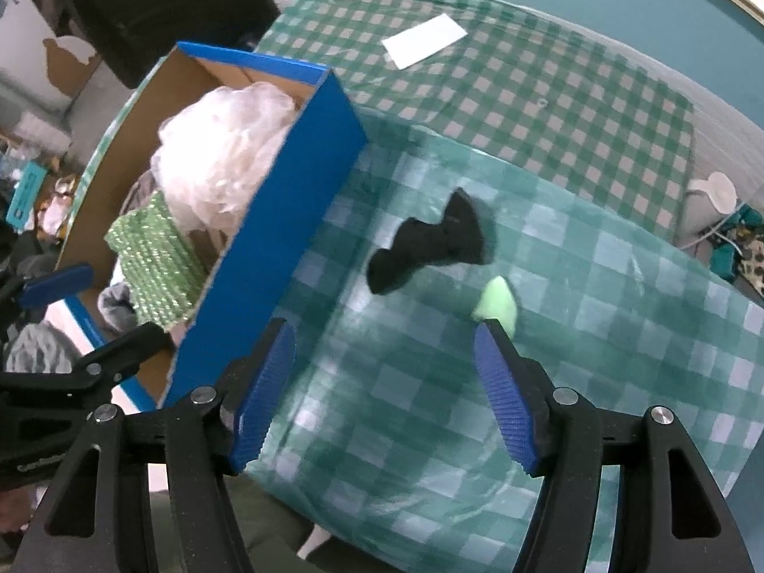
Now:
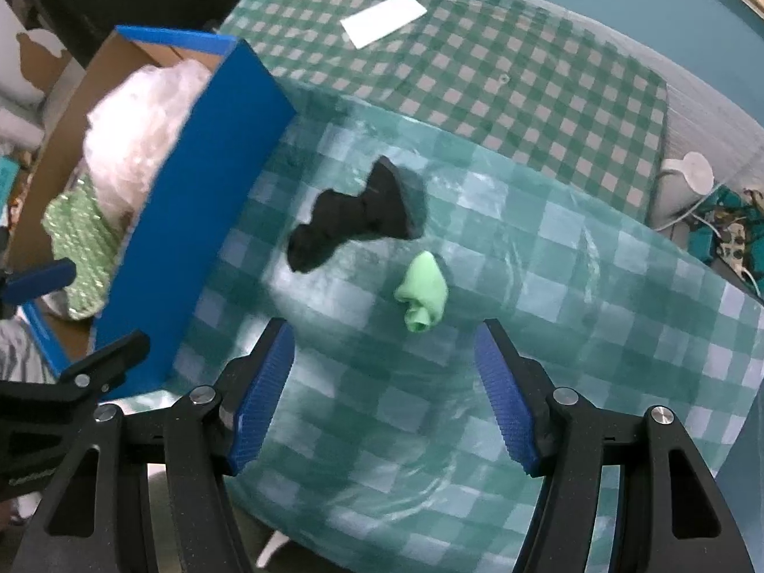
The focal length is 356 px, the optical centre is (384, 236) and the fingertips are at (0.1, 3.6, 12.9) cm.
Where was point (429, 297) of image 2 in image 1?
[502, 318]
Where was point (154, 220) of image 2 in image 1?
[244, 245]
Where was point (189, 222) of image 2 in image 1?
[272, 245]
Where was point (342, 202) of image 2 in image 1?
[427, 231]
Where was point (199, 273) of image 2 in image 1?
[274, 293]
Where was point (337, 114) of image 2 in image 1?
[410, 144]
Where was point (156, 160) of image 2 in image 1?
[243, 184]
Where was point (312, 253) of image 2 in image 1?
[392, 277]
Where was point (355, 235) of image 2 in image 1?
[433, 260]
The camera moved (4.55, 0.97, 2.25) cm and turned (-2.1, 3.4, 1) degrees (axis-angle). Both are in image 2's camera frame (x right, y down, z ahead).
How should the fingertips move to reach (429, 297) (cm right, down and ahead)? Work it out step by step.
Same point in image 1: (502, 318)
Lens distortion: too large to triangulate
Depth by eye ≈ 23.4 cm
Right of the camera = (x - centre x) * depth / focal length = (429 - 384) * 23.4 / 356 = 3.0 cm
Down from the camera = (y - centre y) * depth / focal length = (297 - 236) * 23.4 / 356 = 4.0 cm
Offset = (right, down, depth) - fingertips = (3.0, 4.0, 23.4) - (0.1, 3.6, 12.9) = (2.9, 0.4, 10.5) cm
Would the fingertips close on that exact spot? no
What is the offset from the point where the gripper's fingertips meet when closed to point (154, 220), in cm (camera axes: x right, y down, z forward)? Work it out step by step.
Same point in image 1: (244, 245)
Lens distortion: too large to triangulate
Depth by eye ≈ 20.4 cm
Right of the camera ≈ -15.6 cm
Down from the camera ≈ -1.0 cm
Offset = (right, down, depth) - fingertips = (-15.6, -1.0, 20.4) - (0.1, 3.6, 12.9) = (-15.7, -4.6, 7.5) cm
Would the fingertips close on that exact spot? no
